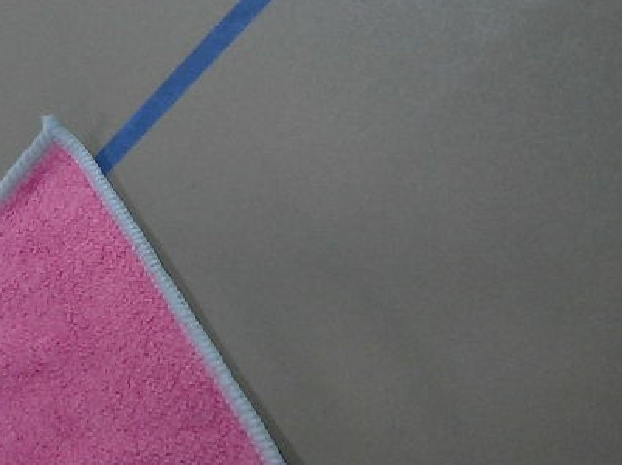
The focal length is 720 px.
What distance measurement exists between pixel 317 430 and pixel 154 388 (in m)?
0.061

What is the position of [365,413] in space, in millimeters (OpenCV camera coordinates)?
(16, 55, 217)

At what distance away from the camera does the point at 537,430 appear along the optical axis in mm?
198

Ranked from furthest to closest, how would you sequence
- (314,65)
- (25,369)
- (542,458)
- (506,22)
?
(25,369)
(314,65)
(506,22)
(542,458)

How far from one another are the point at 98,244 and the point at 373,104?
0.114 m

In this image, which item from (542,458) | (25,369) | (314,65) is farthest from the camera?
(25,369)

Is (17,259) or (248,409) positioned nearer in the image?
(248,409)

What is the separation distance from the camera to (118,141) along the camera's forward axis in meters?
0.273

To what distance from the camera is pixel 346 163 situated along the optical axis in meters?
0.233

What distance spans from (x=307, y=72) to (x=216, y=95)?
0.118ft

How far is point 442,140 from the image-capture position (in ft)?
0.729

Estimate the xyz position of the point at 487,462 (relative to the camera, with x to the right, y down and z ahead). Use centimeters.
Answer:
(4.9, 6.4, 20.1)

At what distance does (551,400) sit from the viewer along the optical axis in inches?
7.78

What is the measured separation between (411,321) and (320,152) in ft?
0.208

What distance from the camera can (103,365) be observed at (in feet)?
0.832

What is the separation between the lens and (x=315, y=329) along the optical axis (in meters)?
0.228

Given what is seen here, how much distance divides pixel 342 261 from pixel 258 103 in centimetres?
6.5

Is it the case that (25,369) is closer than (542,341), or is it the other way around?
(542,341)

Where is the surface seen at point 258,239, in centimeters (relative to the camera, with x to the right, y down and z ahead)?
(-1.8, 0.2, 24.2)

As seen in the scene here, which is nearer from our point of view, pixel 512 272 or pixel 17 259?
pixel 512 272

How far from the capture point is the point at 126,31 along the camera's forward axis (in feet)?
0.923

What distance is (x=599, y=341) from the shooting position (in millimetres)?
196

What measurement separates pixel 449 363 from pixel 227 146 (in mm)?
107
